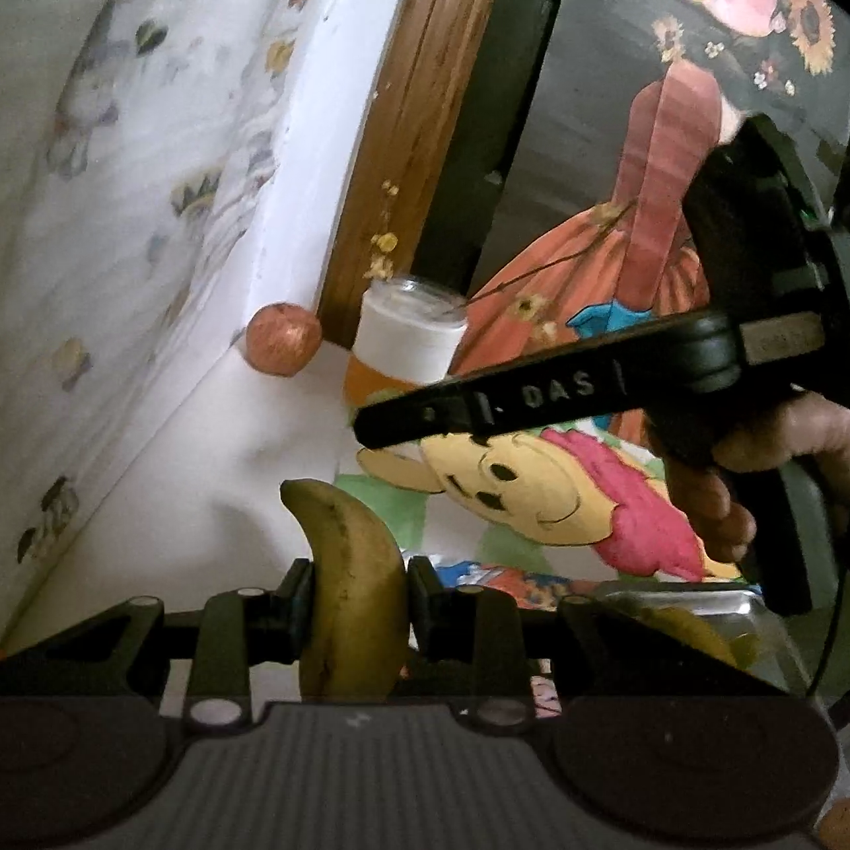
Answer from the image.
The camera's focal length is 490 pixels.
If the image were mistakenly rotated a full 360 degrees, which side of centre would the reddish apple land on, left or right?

Left.

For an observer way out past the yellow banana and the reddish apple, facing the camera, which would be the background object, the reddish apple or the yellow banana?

The yellow banana.

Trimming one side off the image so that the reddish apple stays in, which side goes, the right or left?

Right.

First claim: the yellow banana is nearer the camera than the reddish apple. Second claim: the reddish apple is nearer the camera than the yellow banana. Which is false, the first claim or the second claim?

The second claim.

